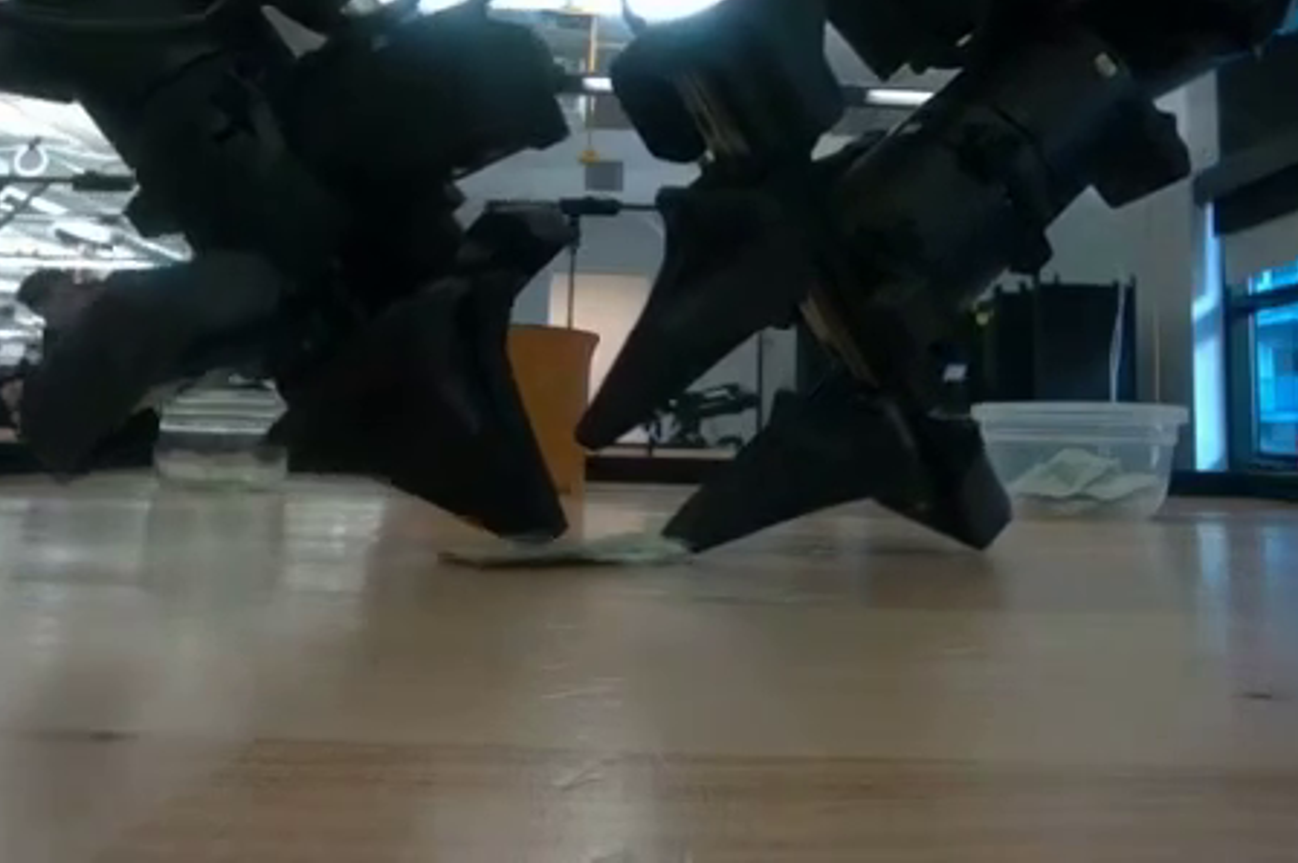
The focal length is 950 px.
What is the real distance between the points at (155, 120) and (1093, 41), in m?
0.276
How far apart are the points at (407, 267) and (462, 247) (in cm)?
2.9
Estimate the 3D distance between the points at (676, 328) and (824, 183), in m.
0.054
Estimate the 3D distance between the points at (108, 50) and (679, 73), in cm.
15.1
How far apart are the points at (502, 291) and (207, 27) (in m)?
0.105
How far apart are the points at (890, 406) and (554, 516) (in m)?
0.109
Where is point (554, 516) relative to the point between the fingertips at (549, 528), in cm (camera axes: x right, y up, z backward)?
0.2, 0.4, 0.3
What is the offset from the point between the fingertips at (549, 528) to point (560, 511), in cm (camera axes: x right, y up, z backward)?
0.3, 0.5, 0.0
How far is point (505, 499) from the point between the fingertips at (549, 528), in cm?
1.6
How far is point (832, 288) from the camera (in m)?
0.285
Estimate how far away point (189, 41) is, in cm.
25.1
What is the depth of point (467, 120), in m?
0.225
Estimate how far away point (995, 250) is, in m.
0.280
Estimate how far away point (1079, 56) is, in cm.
29.6
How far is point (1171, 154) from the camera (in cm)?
31.0
